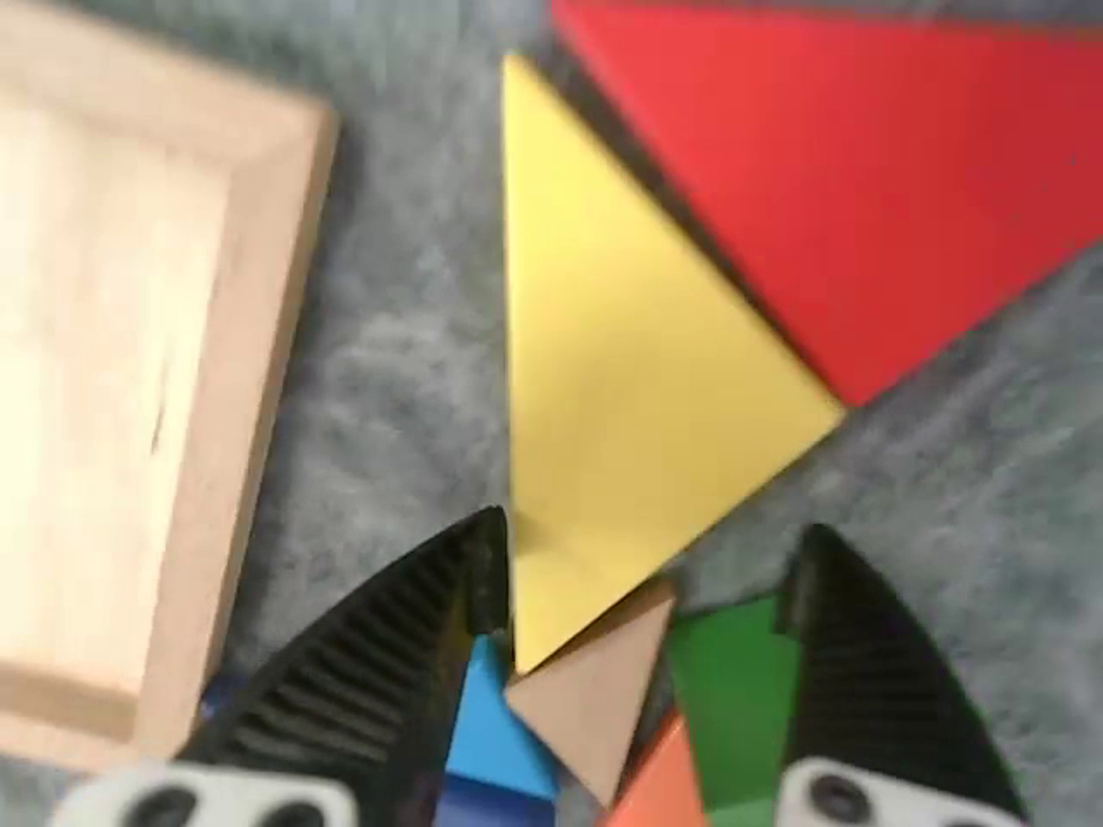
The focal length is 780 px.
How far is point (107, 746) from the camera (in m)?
0.137
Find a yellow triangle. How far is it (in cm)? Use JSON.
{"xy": [660, 400], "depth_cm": 11.0}
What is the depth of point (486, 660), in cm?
13.7
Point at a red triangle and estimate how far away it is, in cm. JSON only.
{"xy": [890, 173], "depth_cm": 10.0}
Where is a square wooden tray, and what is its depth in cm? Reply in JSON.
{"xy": [162, 176], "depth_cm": 10.7}
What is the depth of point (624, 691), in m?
0.136
